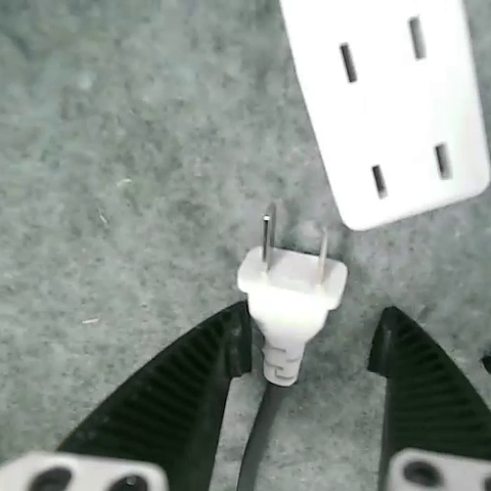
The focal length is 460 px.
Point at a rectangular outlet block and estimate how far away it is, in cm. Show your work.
Pixel: (389, 102)
Edge pixels: (310, 118), (476, 79)
Apparent span = √((476 - 310)² + (118 - 79)²) = 171 px
Actual span ≈ 3.0 cm
Depth = focal length × actual span / apparent span = 460 × 3.0 / 171 = 8.1 cm
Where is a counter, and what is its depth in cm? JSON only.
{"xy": [78, 154], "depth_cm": 10.4}
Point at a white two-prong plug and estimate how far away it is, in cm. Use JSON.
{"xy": [292, 286], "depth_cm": 10.6}
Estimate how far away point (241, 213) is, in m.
0.111
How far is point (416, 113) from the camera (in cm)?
8.3
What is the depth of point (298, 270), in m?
0.110
